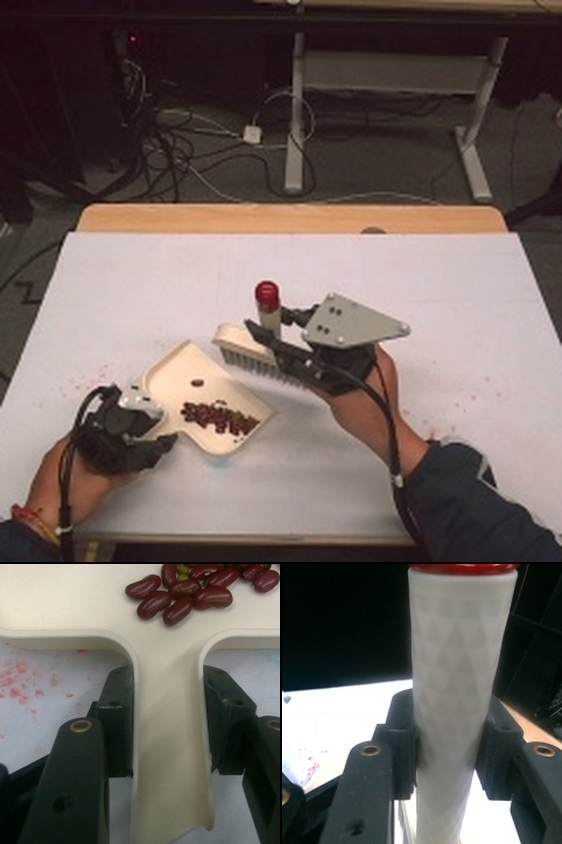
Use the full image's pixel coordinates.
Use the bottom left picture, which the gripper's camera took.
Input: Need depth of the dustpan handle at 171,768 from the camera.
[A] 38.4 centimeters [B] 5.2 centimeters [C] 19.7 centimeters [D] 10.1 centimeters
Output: [D]
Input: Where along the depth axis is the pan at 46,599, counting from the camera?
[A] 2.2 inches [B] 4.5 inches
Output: [B]
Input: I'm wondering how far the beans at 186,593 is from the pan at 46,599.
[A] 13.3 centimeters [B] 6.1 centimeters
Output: [B]
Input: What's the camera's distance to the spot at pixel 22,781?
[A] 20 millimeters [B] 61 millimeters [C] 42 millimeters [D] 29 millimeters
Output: [B]
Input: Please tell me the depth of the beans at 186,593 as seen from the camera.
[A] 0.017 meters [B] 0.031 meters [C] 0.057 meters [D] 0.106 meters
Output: [D]
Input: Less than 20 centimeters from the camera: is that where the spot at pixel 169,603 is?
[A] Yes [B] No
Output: [A]
